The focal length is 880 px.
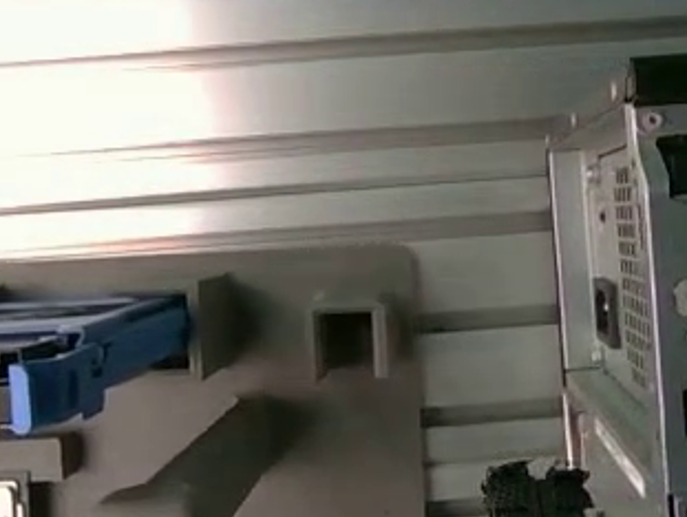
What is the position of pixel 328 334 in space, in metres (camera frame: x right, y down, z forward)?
(-0.005, 0.029, 0.350)

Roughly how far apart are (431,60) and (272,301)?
12.2 cm

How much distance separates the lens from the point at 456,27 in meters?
0.365

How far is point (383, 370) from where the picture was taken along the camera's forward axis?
0.332 metres

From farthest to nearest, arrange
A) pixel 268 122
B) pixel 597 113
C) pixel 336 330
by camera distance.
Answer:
pixel 268 122 → pixel 336 330 → pixel 597 113

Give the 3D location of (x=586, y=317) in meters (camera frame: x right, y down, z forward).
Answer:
(0.100, 0.024, 0.351)

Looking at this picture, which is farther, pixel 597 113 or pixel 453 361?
pixel 453 361

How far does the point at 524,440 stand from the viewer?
1.214 feet

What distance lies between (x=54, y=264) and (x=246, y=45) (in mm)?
122

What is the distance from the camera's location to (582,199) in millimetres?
352

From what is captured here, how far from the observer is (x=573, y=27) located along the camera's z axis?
0.359 metres

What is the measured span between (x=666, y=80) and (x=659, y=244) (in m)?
0.038

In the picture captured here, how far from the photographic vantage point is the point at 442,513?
1.236 feet

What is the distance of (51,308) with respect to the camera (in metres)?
0.361

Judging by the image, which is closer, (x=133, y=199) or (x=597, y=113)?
(x=597, y=113)

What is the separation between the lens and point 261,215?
380 mm

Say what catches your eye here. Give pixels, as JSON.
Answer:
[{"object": "grey holder", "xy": [208, 473]}]

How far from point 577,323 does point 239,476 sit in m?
0.144
